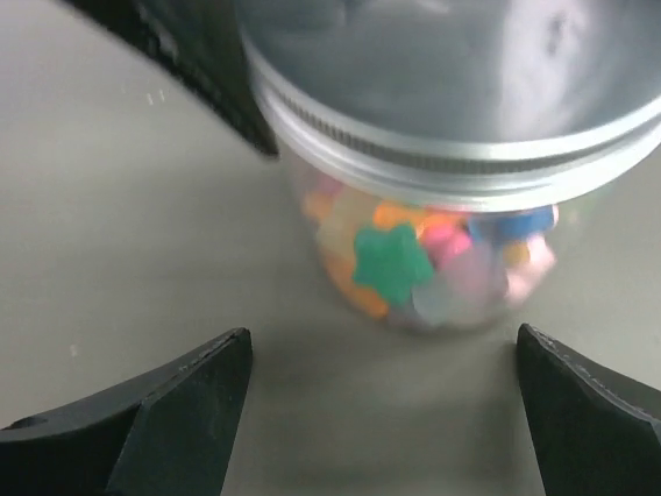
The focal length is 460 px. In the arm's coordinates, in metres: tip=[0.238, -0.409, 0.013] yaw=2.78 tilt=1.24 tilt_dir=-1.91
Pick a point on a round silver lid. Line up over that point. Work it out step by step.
Round silver lid: pixel (487, 80)
Where the gripper would land: (381, 340)
Error right in the image ≈ 0.022 m
Error up in the image ≈ 0.014 m
Image right, in the arm's axes = (cos(yaw), sin(yaw)) = (cos(2.78), sin(2.78)) = (-0.935, 0.354)
Image up, in the arm's axes = (-sin(yaw), cos(yaw)) = (-0.354, -0.935)
Move = error right × image right + error up × image up = 0.022 × (-0.935, 0.354) + 0.014 × (-0.354, -0.935) = (-0.026, -0.005) m
Goal = tip + move = (0.238, -0.409) + (-0.026, -0.005) = (0.212, -0.414) m
Length of the move = √((-0.026)² + (-0.005)²) = 0.026 m
Lined up before the move (within 0.02 m)? 0.026 ≥ 0.02, so no
